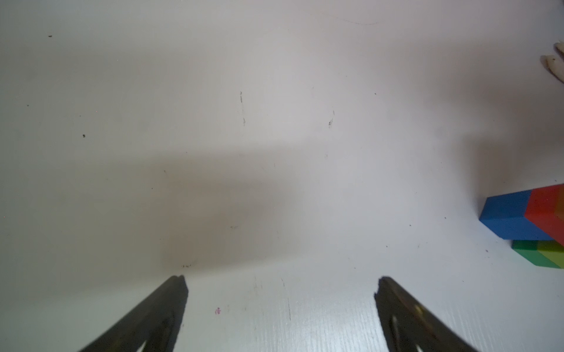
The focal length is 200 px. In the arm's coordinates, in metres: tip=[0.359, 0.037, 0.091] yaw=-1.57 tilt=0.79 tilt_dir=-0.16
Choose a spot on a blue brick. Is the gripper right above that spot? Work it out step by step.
Blue brick: at (503, 219)
Going straight down, the gripper lands at: (265, 266)
Gap right in the image ≈ 0.239 m
Gap up in the image ≈ 0.040 m
Image right, in the arm's axes = (cos(yaw), sin(yaw)) = (cos(-1.57), sin(-1.57)) = (0.001, -1.000)
Image up, in the arm's axes = (-sin(yaw), cos(yaw)) = (1.000, 0.001)
Move = gap right × image right + gap up × image up = 0.239 × (0.001, -1.000) + 0.040 × (1.000, 0.001) = (0.040, -0.239) m
Goal = tip + move = (0.359, 0.037) + (0.040, -0.239) = (0.399, -0.202) m
Length of the move = √(0.040² + (-0.239)²) = 0.242 m
Lined up (within 0.02 m)? 0.242 ≥ 0.02, so no
